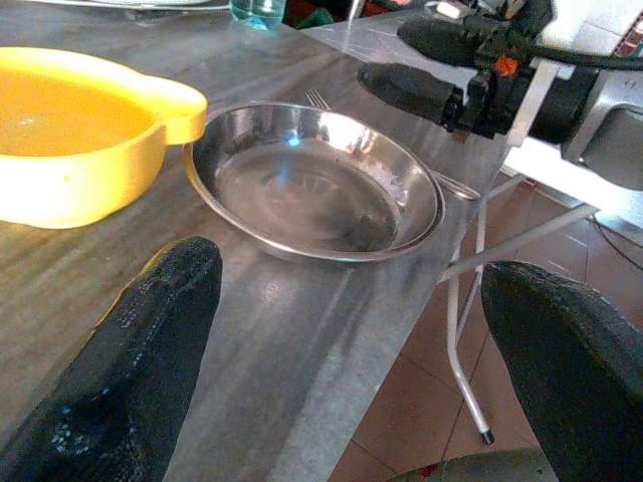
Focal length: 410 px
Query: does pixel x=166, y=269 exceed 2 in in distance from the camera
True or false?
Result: True.
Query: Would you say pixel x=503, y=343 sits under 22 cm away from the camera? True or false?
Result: True.
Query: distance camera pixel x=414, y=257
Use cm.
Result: About 26.2 cm.
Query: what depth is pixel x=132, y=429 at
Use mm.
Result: About 59 mm.
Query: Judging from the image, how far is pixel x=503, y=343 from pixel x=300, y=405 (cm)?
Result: About 10.5 cm.
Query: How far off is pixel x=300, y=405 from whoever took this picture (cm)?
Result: About 17.1 cm.
